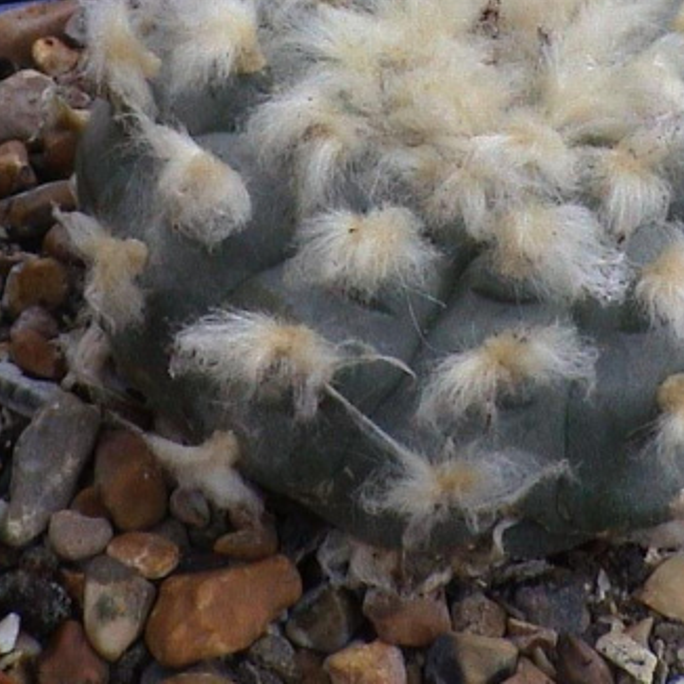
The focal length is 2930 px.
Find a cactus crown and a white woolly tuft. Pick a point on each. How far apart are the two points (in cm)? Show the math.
Cactus crown: pixel (477, 185), depth ≈ 21.8 cm
White woolly tuft: pixel (456, 487), depth ≈ 22.1 cm
Difference in the image plane ≈ 2.3 cm
Depth difference = 22.1 - 21.8 = 0.3 cm
Straight-line distance = sqrt(difference in the image plane^2 + depth difference^2) = sqrt(2.3^2 + 0.3^2) = 2.3 cm
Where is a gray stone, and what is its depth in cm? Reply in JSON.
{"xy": [49, 466], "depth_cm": 24.7}
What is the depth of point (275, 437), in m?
0.226
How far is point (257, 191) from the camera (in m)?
0.224
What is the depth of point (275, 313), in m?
0.222
